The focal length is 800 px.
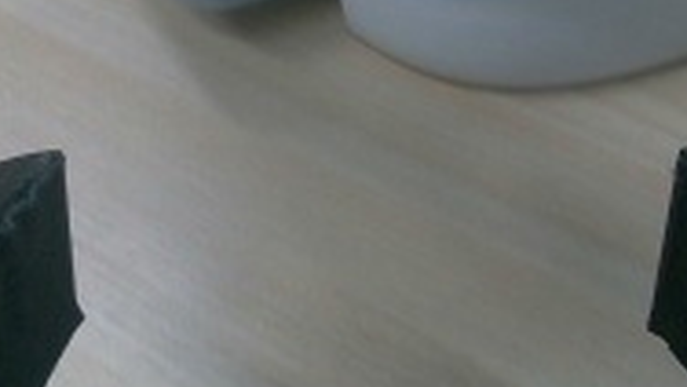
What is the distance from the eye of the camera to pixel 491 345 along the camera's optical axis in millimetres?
141

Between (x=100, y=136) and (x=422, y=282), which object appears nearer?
(x=422, y=282)

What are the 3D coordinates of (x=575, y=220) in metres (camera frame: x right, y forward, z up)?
(0.044, 0.155, -0.005)

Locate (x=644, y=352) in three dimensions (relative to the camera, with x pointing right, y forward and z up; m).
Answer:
(0.051, 0.140, -0.027)

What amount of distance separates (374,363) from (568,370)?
32 mm

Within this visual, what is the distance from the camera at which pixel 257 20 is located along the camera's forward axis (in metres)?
0.189

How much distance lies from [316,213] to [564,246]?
47 millimetres

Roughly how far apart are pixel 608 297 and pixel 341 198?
5.2cm

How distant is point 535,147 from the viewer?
0.166 meters

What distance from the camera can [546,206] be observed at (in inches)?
6.20

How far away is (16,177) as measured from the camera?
8.1 cm

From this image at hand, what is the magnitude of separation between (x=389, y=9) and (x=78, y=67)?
0.243 feet

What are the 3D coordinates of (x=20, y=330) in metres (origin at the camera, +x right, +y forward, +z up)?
(-0.031, 0.076, -0.013)

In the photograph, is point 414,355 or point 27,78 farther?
point 27,78

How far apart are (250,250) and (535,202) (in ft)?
0.184

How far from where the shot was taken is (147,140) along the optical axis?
16.8 cm

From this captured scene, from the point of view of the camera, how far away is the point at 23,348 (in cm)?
7.7

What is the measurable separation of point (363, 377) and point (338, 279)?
0.019m

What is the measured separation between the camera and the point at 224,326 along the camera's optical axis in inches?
5.63

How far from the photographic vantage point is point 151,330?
0.143 m

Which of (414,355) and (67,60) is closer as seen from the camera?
(414,355)
